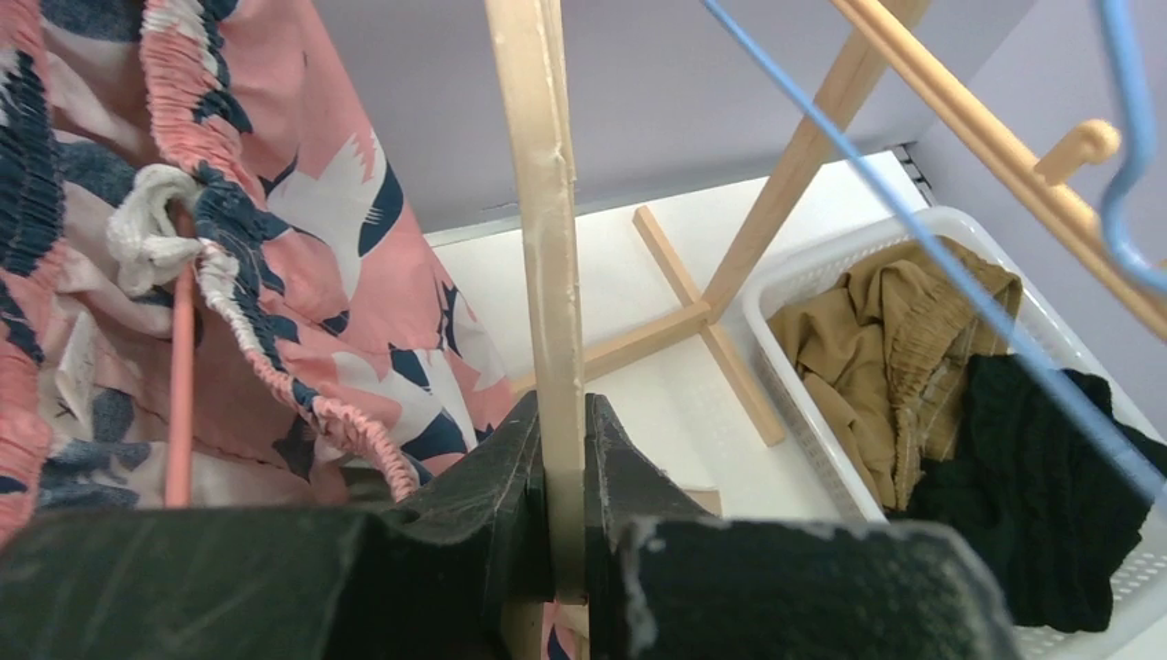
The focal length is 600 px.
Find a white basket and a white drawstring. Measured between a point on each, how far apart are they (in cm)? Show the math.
White basket: pixel (783, 285), depth ≈ 51.7 cm
White drawstring: pixel (152, 253), depth ≈ 13.7 cm
Difference in the image plane ≈ 26.9 cm
Depth difference = 51.7 − 13.7 = 38.0 cm
Total distance = √(difference in the image plane² + depth difference²) = √(26.9² + 38.0²) = 46.6 cm
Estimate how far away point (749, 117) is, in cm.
62.6
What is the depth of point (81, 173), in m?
0.128
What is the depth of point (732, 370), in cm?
56.7
